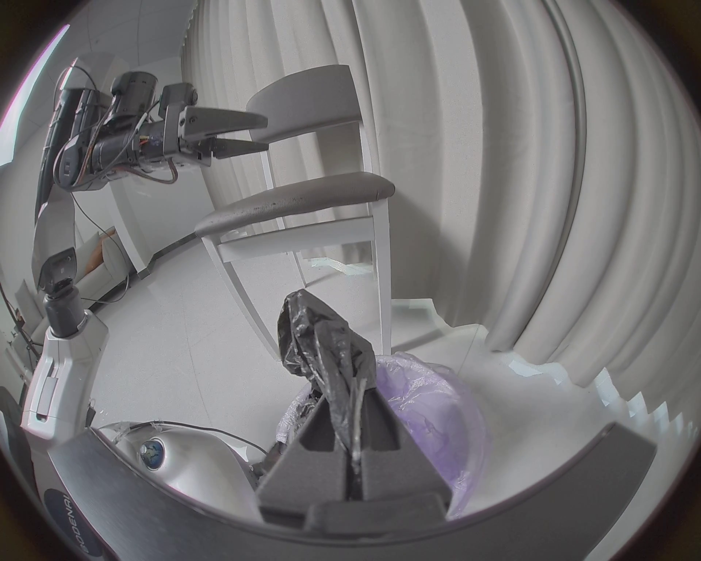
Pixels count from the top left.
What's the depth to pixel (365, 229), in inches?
11.7
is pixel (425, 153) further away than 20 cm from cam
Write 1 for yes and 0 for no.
1
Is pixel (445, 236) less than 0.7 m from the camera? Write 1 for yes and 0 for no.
1
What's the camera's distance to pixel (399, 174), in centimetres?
41.7
